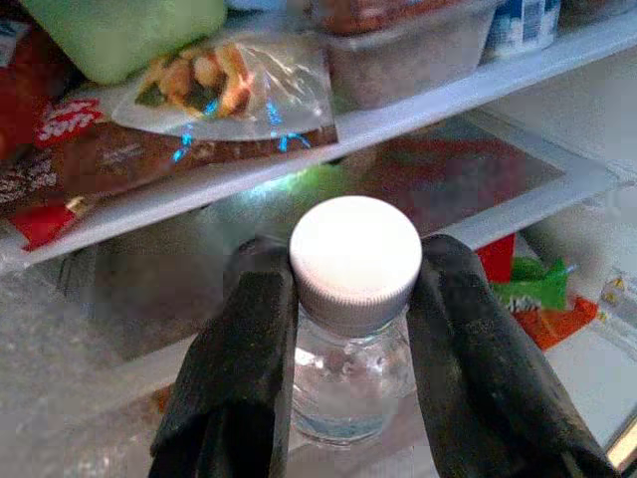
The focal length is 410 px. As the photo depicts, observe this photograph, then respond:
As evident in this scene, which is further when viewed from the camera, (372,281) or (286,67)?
(286,67)

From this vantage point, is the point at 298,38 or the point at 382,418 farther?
the point at 298,38

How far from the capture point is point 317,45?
23.1cm

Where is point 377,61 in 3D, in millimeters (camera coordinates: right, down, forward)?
(34, -103, 245)

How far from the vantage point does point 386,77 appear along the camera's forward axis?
0.26 meters

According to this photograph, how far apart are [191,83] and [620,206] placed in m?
0.46

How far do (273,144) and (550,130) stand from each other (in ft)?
1.30

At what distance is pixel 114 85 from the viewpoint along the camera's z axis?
23.4 cm

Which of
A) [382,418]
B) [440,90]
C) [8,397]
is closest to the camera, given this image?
[382,418]

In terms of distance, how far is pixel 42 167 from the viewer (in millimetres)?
202

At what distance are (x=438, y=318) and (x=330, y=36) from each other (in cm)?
21.5

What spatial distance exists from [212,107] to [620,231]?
46.6 centimetres

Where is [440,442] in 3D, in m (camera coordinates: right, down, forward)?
(0.022, 0.038, 0.073)

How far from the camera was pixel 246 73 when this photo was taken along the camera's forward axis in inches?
8.33

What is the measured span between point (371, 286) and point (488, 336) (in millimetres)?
25

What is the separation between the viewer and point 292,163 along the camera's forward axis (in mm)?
255

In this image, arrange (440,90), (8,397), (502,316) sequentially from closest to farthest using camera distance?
(502,316) → (8,397) → (440,90)

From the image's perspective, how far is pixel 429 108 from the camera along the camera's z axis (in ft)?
0.87

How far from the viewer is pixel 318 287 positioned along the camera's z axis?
0.267 ft

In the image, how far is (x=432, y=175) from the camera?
0.50 m

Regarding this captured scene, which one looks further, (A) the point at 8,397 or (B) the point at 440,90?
(B) the point at 440,90

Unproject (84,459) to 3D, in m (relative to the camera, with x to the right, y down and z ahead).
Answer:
(-0.135, 0.129, 0.227)
